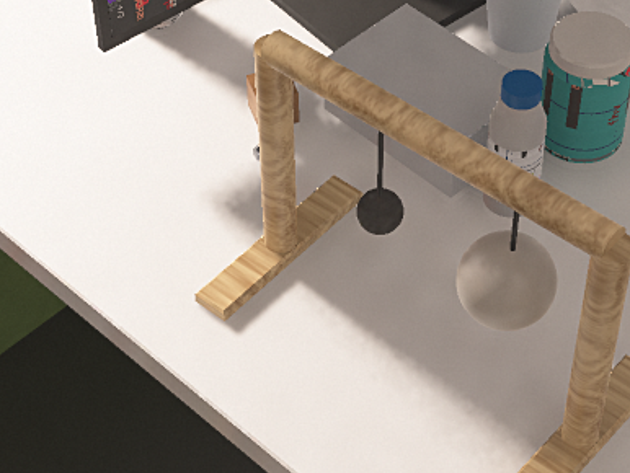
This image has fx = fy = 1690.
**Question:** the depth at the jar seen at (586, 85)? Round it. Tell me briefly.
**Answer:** Somewhere near 1.3 m.

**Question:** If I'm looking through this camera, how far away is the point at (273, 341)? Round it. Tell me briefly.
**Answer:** Roughly 1.2 m from the viewpoint.

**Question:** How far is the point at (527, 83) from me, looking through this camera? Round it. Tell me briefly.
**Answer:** That's 1.2 m.

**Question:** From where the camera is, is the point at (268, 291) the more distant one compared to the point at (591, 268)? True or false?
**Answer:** true

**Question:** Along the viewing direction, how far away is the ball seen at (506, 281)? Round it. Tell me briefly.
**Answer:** Roughly 1.1 m from the viewpoint.

